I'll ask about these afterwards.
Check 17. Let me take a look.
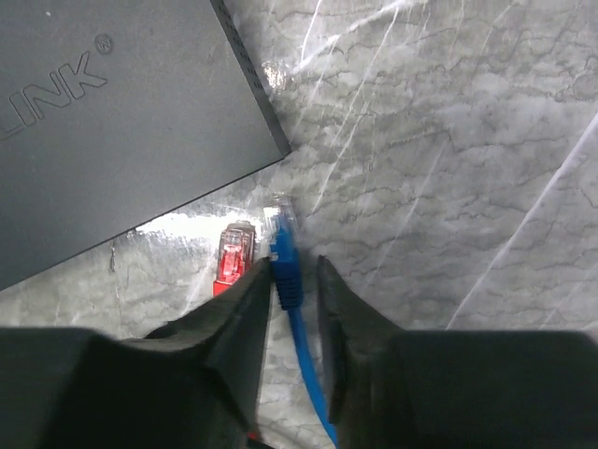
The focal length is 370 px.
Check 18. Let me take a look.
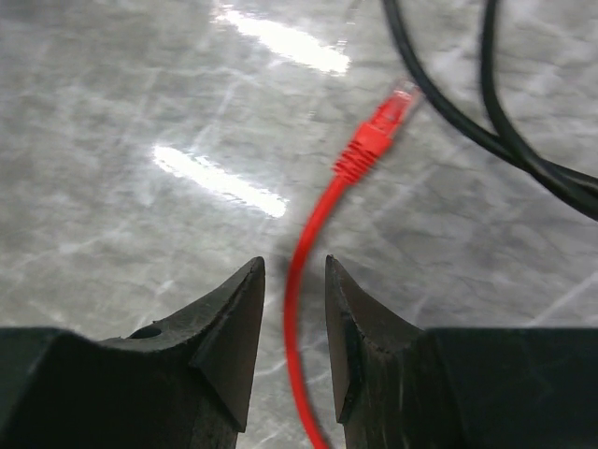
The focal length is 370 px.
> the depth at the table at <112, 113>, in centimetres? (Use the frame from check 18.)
15.8
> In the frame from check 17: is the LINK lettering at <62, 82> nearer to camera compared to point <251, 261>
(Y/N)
Y
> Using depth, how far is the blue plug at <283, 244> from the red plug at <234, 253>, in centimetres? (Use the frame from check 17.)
2.3
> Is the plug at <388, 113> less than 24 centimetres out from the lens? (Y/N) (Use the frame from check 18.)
Y
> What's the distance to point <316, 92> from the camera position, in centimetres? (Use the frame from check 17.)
13.3
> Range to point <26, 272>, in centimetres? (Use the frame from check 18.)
18.4
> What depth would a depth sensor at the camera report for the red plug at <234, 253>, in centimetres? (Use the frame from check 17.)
14.8
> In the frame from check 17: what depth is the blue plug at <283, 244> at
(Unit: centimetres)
13.9
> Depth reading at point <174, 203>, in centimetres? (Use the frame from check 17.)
12.2
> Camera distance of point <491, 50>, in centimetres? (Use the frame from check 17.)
12.5
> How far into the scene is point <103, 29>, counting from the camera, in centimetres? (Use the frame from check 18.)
15.1
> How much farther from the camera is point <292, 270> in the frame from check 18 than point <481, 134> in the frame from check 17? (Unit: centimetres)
2.7
